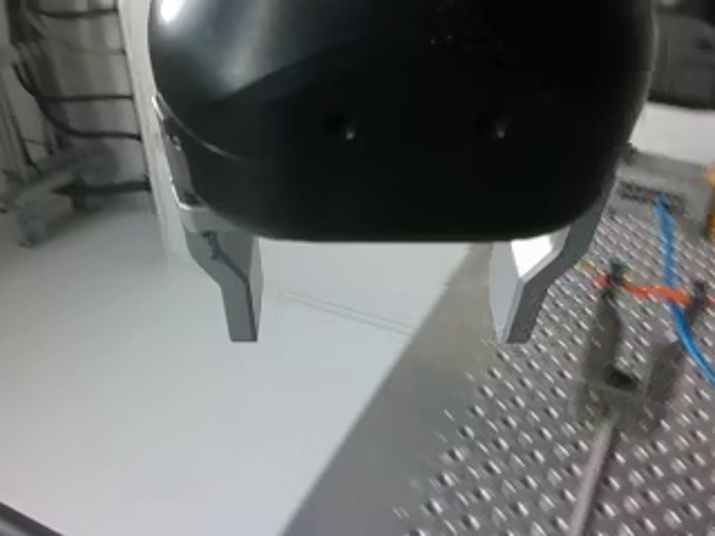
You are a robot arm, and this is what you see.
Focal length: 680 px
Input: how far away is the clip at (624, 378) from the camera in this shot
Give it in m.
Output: 0.26 meters
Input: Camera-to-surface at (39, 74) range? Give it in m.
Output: 1.83 meters
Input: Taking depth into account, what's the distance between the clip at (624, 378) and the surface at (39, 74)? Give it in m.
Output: 1.93 meters
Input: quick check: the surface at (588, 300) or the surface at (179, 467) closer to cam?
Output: the surface at (588, 300)
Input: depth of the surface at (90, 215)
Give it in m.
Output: 2.06 meters
